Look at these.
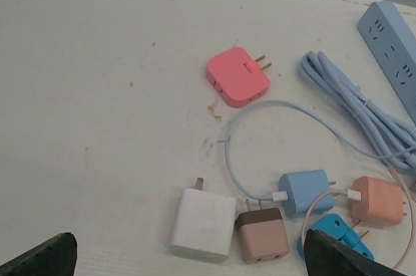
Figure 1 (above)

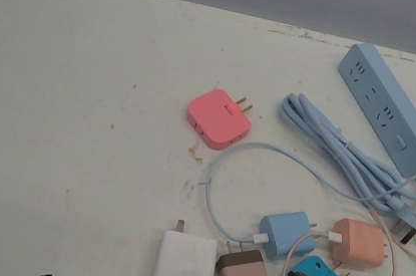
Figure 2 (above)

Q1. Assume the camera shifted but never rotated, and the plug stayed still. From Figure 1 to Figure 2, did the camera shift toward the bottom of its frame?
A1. no

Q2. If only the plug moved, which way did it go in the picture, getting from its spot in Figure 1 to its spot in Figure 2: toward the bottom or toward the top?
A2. toward the bottom

